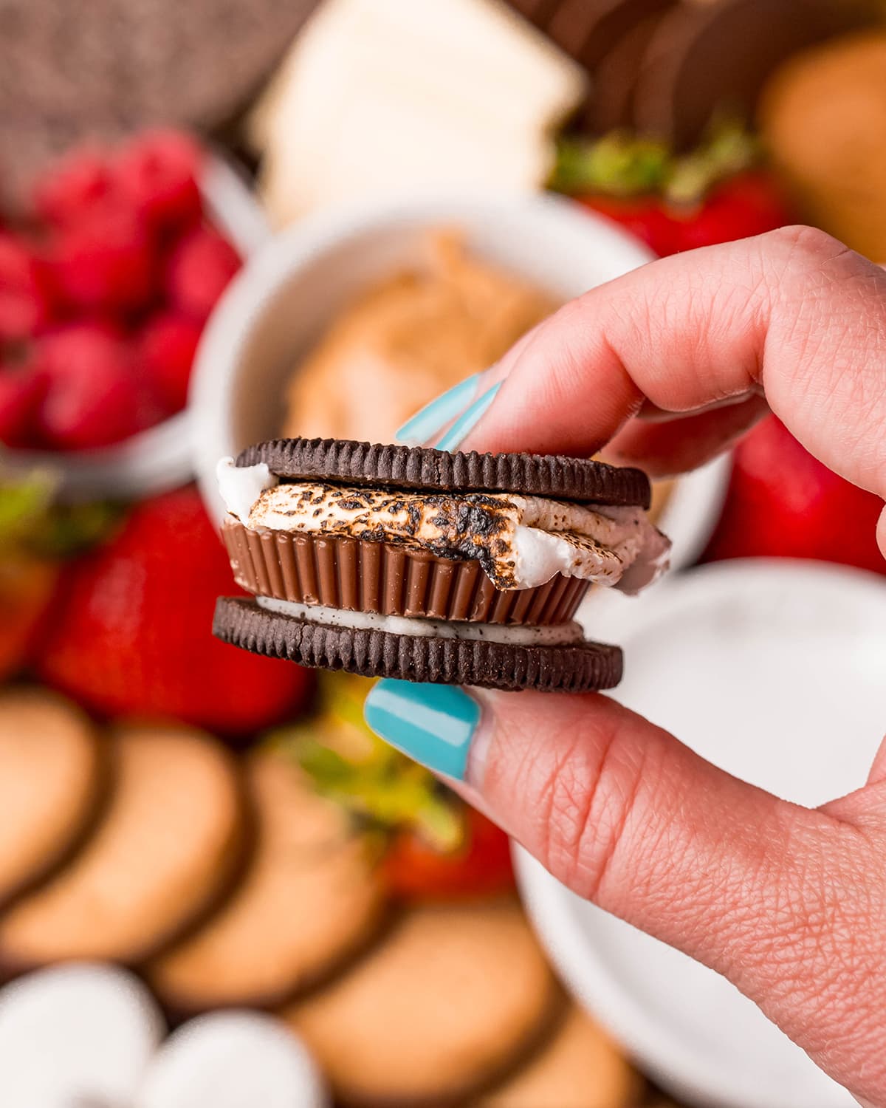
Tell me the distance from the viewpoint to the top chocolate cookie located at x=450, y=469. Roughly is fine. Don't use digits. one hundred fifty-eight millimetres
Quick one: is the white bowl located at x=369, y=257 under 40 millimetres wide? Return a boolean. false
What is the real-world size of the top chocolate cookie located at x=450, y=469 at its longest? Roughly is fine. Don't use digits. forty-five millimetres
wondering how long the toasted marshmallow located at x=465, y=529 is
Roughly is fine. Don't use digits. forty-nine millimetres
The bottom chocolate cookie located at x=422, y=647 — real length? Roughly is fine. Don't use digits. forty-five millimetres
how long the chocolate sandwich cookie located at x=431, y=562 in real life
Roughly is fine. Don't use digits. forty-eight millimetres
